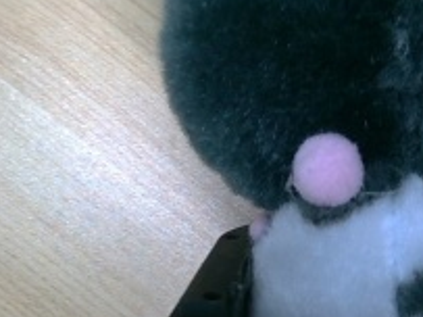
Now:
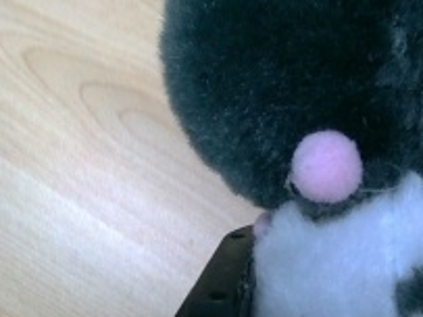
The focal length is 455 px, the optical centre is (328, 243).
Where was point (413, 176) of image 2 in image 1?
moved
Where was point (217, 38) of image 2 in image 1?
on the gripper
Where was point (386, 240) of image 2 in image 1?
moved
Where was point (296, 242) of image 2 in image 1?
moved
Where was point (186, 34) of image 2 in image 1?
on the gripper
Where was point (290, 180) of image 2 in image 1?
on the gripper
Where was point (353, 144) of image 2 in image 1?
moved
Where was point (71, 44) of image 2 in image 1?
out of view
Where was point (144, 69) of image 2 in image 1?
out of view
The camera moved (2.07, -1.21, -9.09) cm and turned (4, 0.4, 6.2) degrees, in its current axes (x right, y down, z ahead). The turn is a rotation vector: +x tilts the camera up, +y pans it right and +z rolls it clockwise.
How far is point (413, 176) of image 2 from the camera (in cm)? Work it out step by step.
Same point in image 1: it moved, so can't triangulate
Depth by eye ≈ 6.8 cm
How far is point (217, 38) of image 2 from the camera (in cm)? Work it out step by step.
Same point in image 1: it moves with the camera, so can't triangulate
Depth by eye ≈ 6.4 cm
